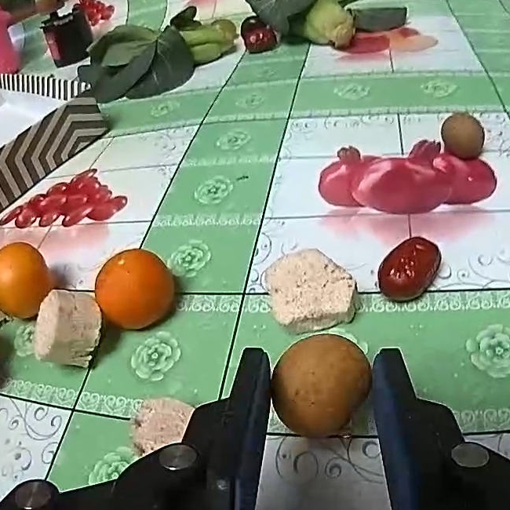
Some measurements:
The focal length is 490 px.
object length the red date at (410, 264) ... 3 cm.
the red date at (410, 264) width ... 2 cm.
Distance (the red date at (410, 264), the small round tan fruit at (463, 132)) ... 9 cm.
